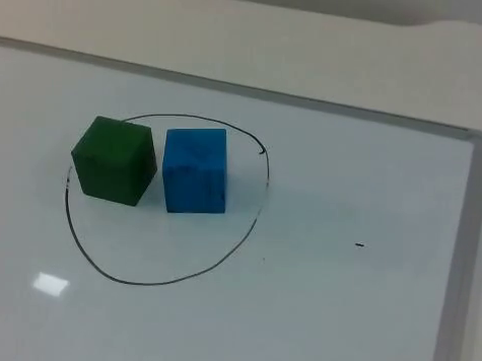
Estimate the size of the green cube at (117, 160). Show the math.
True size ≈ 7.5 cm
Edge pixels: (73, 150), (155, 170)
Apparent size = sqrt((155 - 73)^2 + (170 - 150)^2) = 84 px
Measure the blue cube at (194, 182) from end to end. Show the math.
True size ≈ 6.8 cm
Edge pixels: (194, 129), (194, 212)
Apparent size = 212 - 129 = 83 px
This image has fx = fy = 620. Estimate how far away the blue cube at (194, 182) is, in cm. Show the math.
Distance = focal length * true size / apparent size = 620 * 6.8 / 83 = 50.8 cm
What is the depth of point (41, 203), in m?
0.539
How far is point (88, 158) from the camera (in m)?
0.498
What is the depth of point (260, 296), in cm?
46.7
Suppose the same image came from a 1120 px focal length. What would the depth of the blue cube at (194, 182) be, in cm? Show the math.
Distance = focal length * true size / apparent size = 1120 * 6.8 / 83 = 91.8 cm
